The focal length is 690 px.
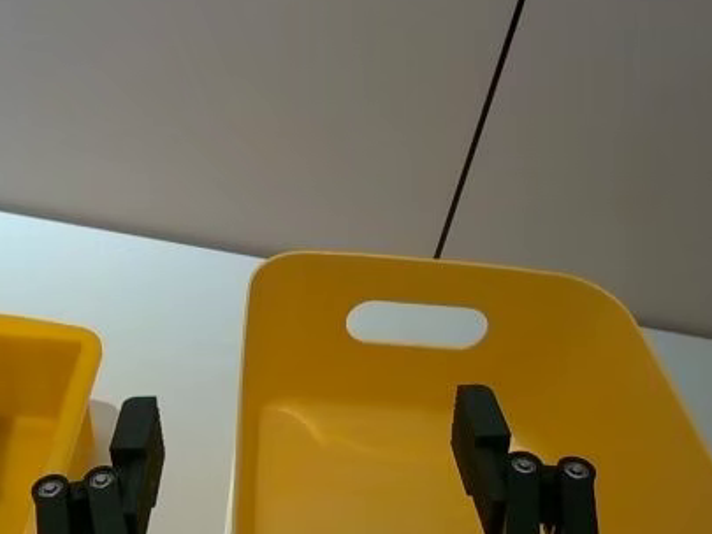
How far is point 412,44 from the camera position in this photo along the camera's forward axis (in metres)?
0.448

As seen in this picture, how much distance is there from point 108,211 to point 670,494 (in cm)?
42.1

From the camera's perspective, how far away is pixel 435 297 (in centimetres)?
39.0

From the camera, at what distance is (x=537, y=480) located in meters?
0.149

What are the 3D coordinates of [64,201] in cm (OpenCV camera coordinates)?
(-22.8, -5.2, 52.3)

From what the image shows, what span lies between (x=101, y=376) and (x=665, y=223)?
410mm

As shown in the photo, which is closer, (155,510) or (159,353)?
(155,510)

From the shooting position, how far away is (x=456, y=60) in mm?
455

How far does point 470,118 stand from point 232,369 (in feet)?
0.755

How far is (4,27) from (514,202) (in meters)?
0.370

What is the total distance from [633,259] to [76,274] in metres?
0.414

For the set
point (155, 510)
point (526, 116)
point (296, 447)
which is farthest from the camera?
point (526, 116)

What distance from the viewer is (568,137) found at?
0.488 metres

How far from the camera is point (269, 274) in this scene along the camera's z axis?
35.5cm

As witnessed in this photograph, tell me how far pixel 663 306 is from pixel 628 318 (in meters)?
0.224

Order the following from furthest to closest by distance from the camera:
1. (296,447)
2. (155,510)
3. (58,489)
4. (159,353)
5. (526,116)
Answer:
1. (526,116)
2. (159,353)
3. (296,447)
4. (155,510)
5. (58,489)

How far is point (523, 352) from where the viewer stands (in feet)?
1.378

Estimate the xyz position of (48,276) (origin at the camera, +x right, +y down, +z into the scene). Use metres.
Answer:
(-0.219, 0.007, 0.471)

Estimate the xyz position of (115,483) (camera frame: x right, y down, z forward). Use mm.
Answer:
(-50, 45, 136)

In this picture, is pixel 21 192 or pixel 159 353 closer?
pixel 159 353

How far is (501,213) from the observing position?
0.525 m

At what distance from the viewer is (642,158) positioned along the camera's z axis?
49.6 centimetres
